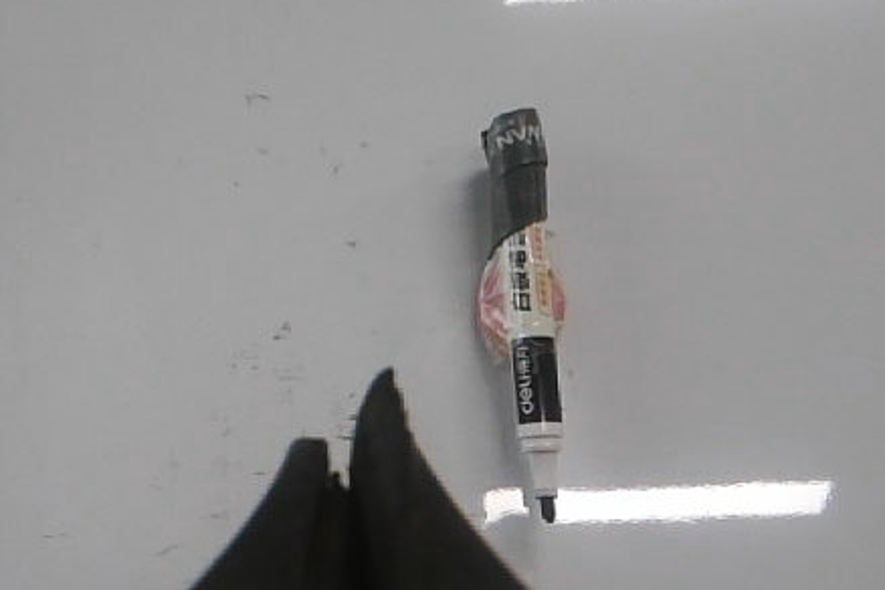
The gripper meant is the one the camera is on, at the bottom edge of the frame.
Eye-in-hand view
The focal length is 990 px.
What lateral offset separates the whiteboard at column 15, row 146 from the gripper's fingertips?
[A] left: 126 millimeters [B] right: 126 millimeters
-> A
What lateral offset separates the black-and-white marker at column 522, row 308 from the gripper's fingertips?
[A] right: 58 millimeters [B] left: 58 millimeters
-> A
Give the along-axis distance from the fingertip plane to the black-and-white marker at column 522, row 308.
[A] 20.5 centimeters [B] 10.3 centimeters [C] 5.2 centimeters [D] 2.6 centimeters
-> A
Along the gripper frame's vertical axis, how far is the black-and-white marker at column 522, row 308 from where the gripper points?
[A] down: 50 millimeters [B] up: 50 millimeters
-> A
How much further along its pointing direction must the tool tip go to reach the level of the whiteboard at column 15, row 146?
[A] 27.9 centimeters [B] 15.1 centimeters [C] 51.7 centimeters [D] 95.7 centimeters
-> A
